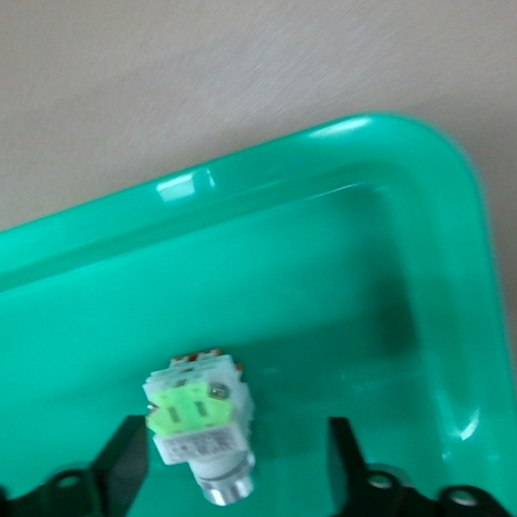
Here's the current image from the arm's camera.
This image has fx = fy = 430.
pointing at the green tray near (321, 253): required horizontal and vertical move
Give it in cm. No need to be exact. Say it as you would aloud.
three centimetres to the right; seven centimetres up
